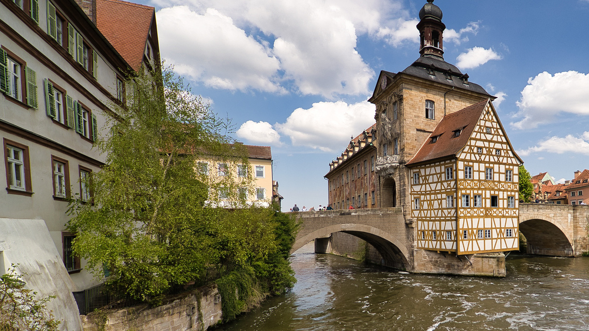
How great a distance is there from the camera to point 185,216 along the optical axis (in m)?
10.3

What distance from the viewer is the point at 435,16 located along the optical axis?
2921cm

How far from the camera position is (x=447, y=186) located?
20129 mm

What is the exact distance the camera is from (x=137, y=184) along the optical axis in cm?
1051

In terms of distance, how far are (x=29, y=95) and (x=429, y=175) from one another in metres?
19.4

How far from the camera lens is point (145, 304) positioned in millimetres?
9603

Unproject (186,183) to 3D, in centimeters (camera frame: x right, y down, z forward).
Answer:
(-304, 67, 1100)

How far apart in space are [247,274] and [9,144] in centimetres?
878

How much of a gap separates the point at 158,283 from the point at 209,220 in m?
2.55

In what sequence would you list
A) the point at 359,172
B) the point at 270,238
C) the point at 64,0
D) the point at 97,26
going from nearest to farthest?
1. the point at 64,0
2. the point at 270,238
3. the point at 97,26
4. the point at 359,172

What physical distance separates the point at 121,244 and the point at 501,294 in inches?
645

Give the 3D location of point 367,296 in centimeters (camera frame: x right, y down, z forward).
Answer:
(387, 677, 1639)

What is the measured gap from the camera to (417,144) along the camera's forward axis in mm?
24301

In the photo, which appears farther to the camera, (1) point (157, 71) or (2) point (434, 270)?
(2) point (434, 270)

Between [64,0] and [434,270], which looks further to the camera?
[434,270]

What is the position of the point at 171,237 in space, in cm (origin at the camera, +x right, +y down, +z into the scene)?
(-342, 224, 1065)

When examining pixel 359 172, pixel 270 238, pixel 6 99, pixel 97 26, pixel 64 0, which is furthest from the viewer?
pixel 359 172

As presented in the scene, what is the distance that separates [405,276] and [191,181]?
53.1 ft

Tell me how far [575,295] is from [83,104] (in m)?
22.3

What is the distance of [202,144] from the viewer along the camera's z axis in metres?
12.3

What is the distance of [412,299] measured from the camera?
49.3ft

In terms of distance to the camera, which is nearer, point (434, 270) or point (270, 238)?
point (270, 238)

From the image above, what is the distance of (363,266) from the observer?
28.1m
